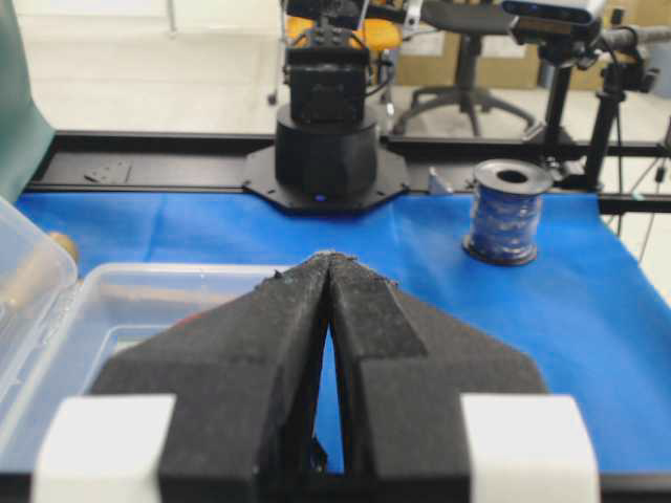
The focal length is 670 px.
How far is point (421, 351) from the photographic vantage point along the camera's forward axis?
0.096 m

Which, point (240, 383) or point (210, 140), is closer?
point (240, 383)

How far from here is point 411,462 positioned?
0.256 ft

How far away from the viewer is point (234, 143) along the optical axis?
34.54 inches

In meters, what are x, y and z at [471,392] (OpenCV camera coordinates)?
(0.019, 0.019, 0.088)

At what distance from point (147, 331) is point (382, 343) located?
0.468 metres

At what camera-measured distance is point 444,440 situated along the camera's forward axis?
8.1cm

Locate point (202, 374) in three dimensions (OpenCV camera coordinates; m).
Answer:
(-0.016, 0.017, 0.091)

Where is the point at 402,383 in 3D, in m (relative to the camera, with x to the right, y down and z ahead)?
(0.011, 0.018, 0.089)

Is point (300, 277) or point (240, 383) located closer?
point (240, 383)

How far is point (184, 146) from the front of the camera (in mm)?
878

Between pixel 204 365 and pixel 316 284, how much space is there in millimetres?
48

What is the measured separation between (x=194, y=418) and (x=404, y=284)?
57.6cm

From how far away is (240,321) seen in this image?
0.110 metres

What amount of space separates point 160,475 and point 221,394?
0.050 feet

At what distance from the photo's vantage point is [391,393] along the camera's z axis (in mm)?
88

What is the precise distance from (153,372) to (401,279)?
58.0cm

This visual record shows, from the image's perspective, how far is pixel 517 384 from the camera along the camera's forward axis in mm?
89

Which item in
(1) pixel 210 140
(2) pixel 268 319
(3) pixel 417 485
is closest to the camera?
(3) pixel 417 485

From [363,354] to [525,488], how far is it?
31 millimetres

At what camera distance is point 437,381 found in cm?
8.9

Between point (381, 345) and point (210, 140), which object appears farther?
point (210, 140)

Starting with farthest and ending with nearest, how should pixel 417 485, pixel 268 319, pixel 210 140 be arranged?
pixel 210 140 → pixel 268 319 → pixel 417 485
